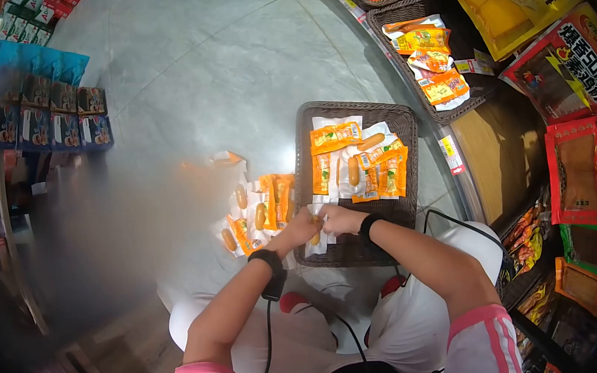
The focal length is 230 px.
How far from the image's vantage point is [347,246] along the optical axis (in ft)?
1.847

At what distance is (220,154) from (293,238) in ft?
1.112

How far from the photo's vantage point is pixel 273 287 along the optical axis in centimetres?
36.9

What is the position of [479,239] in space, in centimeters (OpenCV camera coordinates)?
(27.6, 8.6, 25.9)

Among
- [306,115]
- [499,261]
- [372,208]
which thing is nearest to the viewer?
[499,261]

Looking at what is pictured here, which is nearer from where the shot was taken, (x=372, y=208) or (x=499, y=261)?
(x=499, y=261)

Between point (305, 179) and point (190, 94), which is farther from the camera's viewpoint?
point (190, 94)

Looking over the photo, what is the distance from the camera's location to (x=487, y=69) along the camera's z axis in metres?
0.385

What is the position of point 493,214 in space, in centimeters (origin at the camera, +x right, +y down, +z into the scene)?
(51.1, 8.3, 42.8)

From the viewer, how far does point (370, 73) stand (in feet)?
1.808

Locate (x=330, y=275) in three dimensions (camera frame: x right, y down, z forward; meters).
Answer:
(0.090, 0.249, 0.597)

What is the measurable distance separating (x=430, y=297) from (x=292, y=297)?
432 mm

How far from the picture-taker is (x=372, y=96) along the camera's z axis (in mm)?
555

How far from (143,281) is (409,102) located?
108.2 cm

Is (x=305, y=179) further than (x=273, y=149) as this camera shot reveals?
No

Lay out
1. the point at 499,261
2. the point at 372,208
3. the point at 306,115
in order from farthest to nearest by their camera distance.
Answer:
the point at 372,208, the point at 306,115, the point at 499,261

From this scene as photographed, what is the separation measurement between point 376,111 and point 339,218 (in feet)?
0.903

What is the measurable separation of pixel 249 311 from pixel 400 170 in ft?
1.439

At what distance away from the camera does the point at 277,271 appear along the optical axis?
366mm

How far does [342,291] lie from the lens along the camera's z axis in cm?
60.7

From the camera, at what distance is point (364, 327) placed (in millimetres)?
627

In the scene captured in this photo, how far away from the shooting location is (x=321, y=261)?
1.759 feet

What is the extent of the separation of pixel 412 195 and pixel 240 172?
443mm
